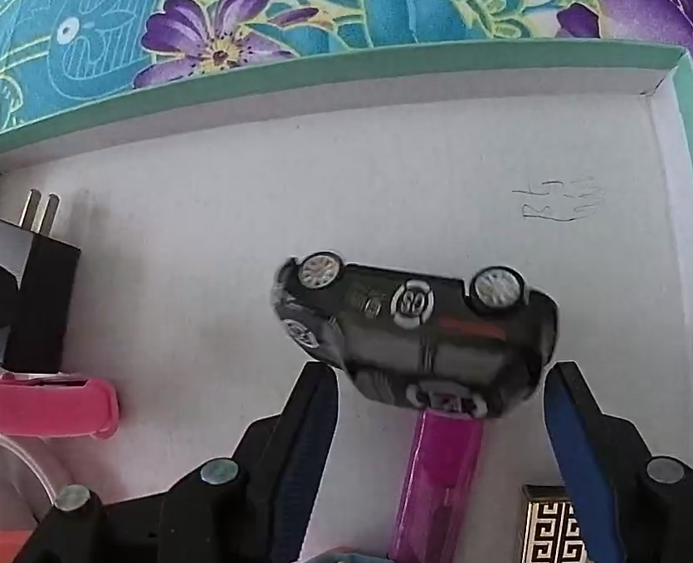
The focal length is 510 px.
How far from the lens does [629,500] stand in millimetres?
66

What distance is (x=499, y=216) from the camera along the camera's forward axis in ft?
0.49

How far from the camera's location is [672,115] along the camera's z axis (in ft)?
0.42

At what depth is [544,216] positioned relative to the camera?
146mm

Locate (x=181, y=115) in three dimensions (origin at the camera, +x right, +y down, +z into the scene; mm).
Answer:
(-59, -56, 165)

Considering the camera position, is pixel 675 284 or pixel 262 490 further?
pixel 675 284

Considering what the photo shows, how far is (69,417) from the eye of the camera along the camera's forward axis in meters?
0.14

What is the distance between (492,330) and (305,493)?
4.7 cm

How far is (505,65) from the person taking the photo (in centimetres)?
13.4

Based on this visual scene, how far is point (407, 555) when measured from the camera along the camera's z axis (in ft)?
0.44

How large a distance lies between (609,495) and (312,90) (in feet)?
0.45

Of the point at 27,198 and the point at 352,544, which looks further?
the point at 27,198

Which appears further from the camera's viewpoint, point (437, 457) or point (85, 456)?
point (85, 456)

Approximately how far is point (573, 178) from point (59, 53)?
0.23 m

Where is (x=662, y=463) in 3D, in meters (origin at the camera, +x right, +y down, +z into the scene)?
(0.051, 0.032, 0.069)

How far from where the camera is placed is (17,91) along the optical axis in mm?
201

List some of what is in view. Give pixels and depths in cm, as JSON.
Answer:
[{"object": "purple lighter", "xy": [441, 491], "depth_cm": 13.6}, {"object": "blurred toy car", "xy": [419, 332], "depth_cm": 9.9}]

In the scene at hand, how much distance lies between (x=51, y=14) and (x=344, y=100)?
173 millimetres
